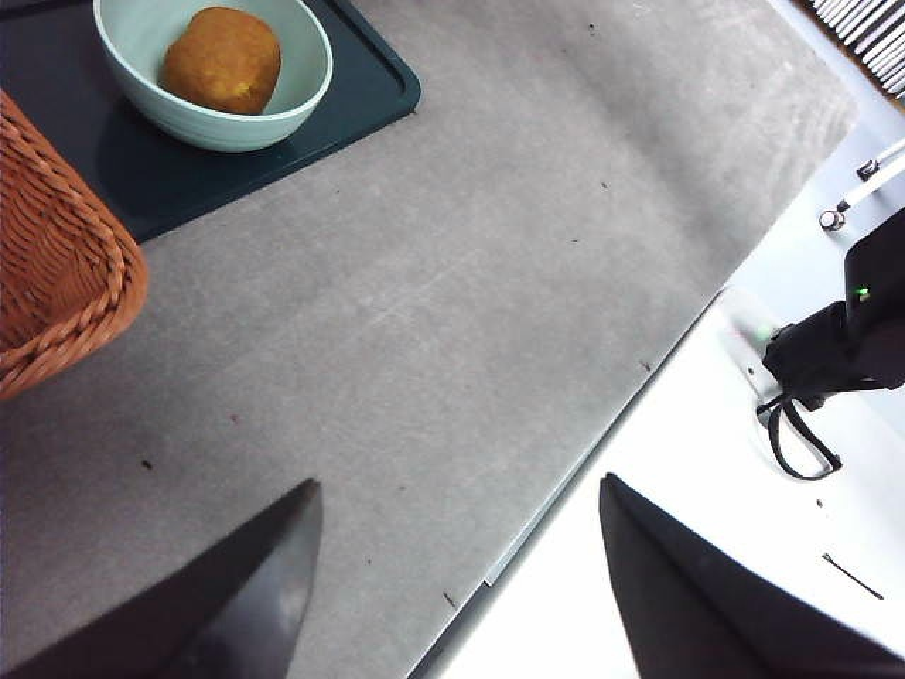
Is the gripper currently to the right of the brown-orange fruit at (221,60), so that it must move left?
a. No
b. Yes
b
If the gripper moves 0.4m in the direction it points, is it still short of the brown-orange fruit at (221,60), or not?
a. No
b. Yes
a
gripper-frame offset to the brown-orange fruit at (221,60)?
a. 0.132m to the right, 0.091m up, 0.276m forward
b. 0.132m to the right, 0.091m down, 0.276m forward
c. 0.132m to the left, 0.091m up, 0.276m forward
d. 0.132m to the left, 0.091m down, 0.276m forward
c
